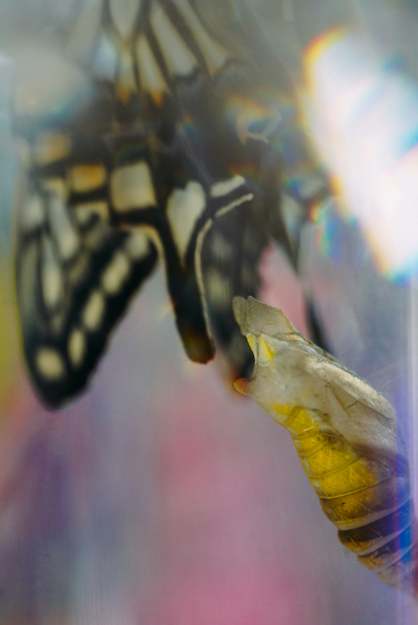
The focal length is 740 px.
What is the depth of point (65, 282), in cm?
6.1
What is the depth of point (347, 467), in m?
0.06
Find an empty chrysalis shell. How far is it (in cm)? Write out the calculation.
Position in the image: (336, 440)
Opposite edges: (251, 297), (416, 585)
Apparent span = √((416 - 251)² + (585 - 297)²) = 332 px
Actual span ≈ 2.9 cm
Depth = focal length × actual span / apparent span = 740 × 2.9 / 332 = 6.5 cm
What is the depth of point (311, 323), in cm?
7.9
